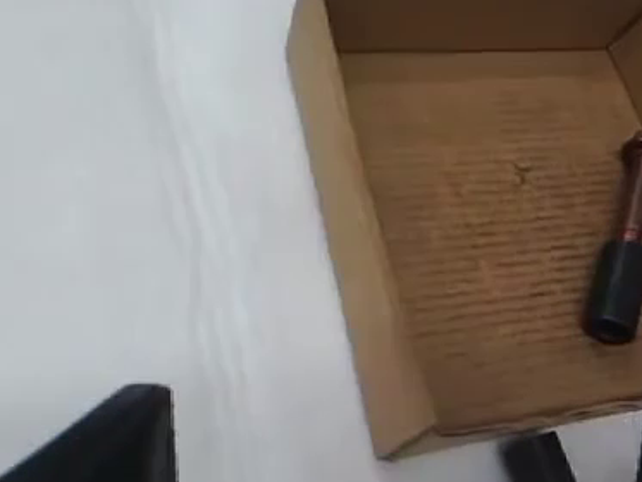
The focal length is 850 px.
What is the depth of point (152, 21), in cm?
29.5
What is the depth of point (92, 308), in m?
0.246
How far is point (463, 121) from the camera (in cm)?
32.0
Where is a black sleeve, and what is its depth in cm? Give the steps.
Position in the image: (622, 252)
Edges: (605, 343), (628, 241)
Size in the image = √((628 − 605)² + (343 − 241)²) = 105 px
Real size ≈ 3.7 cm
Distance from the camera = focal length × real size ÷ size in the image = 850 × 3.7 ÷ 105 = 30.0 cm
